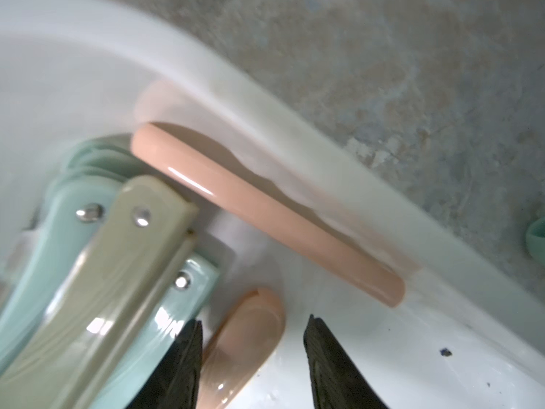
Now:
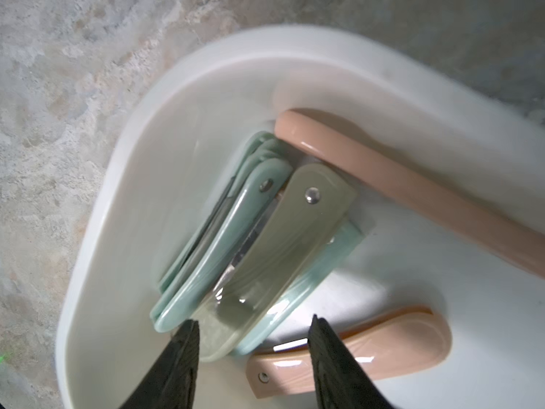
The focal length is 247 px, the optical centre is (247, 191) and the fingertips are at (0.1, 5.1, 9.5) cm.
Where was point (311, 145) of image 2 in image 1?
[176, 170]
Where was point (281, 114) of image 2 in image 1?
[140, 126]
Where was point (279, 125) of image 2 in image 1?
[137, 140]
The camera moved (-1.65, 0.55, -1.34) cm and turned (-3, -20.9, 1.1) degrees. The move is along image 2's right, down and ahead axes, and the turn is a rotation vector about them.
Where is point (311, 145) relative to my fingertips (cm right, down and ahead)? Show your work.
Match in image 1: (176, 170)
Lens distortion: small
Without the rotation = (176, 170) rotated by (3, 20.9, -1.1) degrees = (267, 158)
Shift in x = 267 - 311 = -44 px
Pixels from centre = 267 - 247 = 20 px
Depth = (focal length * move right - pixels from centre * move ahead) / shift = (247 * (-1.65) - 20 * (-1.34)) / (-44) = (-407.55 - (-26.8)) / (-44) = -380.75 / (-44) = 8.7 cm
Right of the camera = (x - centre x) * depth / focal length = (311 - 247) * 8.7 / 247 = 2.3 cm
Down from the camera = (y - centre y) * depth / focal length = (145 - 191) * 8.7 / 247 = -1.6 cm
Offset = (right, down, depth) - fingertips = (2.3, -1.6, 8.7) - (0.1, 5.1, 9.5) = (2.2, -6.7, -0.8) cm
Between the fingers? no
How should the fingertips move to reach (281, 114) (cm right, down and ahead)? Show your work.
Match in image 1: (140, 126)
Lens distortion: small
Without the rotation = (140, 126) rotated by (3, 20.9, -1.1) degrees = (234, 119)
Shift in x = 234 - 281 = -47 px
Pixels from centre = 234 - 247 = -13 px
Depth = (focal length * move right - pixels from centre * move ahead) / shift = (247 * (-1.65) - (-13) * (-1.34)) / (-47) = (-407.55 - 17.42) / (-47) = -424.97 / (-47) = 9.0 cm
Right of the camera = (x - centre x) * depth / focal length = (281 - 247) * 9.0 / 247 = 1.2 cm
Down from the camera = (y - centre y) * depth / focal length = (114 - 191) * 9.0 / 247 = -2.8 cm
Offset = (right, down, depth) - fingertips = (1.2, -2.8, 9.0) - (0.1, 5.1, 9.5) = (1.1, -7.9, -0.5) cm
Between the fingers? no
